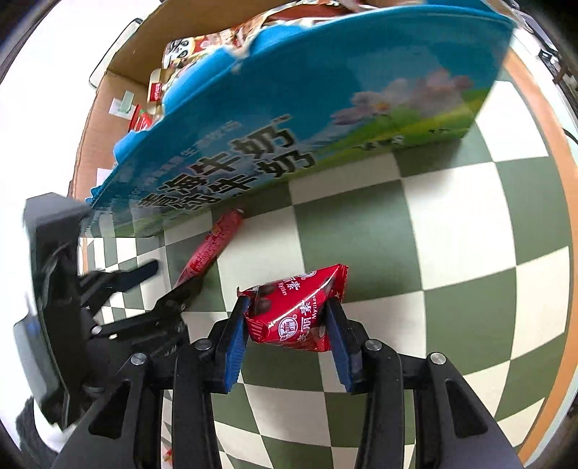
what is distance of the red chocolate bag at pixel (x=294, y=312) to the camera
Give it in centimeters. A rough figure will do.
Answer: The red chocolate bag at pixel (x=294, y=312) sits about 10 centimeters away.
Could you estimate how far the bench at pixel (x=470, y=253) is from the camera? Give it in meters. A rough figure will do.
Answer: The depth is 0.11 meters.
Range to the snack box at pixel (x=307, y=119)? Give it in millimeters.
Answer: 81 millimeters.
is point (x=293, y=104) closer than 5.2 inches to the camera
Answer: yes
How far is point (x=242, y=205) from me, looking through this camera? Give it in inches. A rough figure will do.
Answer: Approximately 7 inches.
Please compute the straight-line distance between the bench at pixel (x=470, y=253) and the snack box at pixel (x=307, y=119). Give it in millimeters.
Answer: approx 128 millimeters
